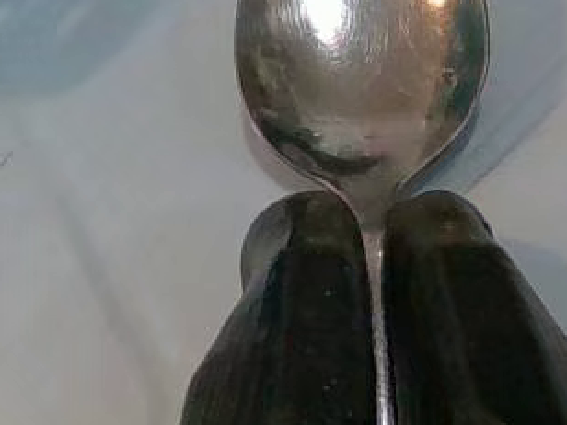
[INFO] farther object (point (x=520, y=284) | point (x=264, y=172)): point (x=264, y=172)
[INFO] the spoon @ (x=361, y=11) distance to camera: 0.114 m
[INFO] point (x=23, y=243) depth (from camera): 0.127 m
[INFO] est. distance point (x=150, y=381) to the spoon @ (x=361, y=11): 0.064 m
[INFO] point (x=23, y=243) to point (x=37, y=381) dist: 0.027 m
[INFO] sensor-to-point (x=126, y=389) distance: 0.107 m
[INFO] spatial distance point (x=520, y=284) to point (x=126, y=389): 0.058 m
